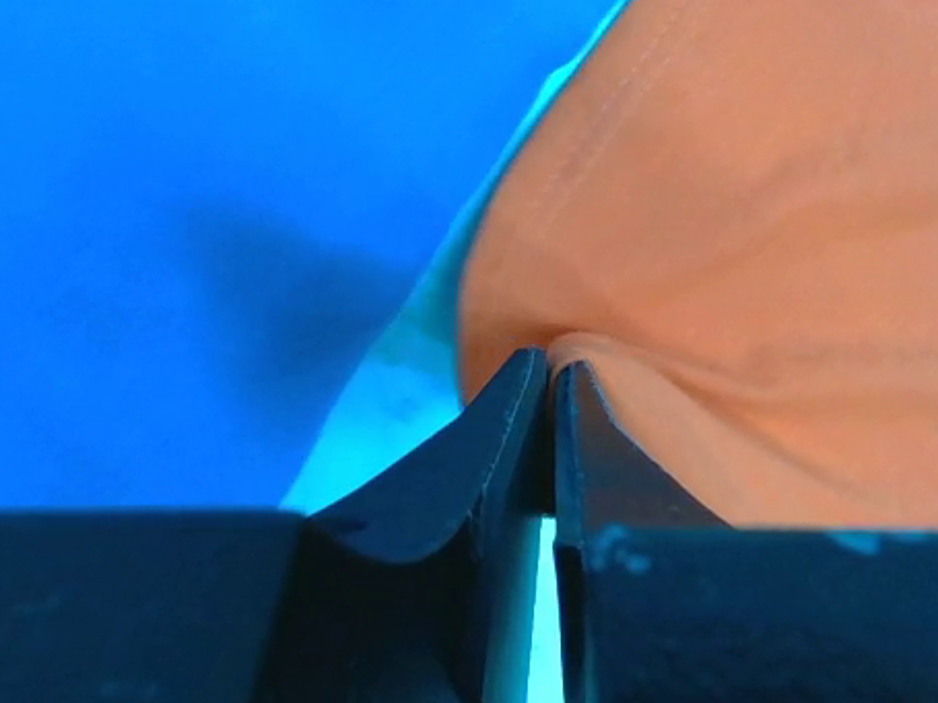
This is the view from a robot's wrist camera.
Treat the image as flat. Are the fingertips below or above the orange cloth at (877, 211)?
Below
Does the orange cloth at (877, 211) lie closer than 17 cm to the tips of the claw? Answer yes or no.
Yes
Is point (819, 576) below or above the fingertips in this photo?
Below
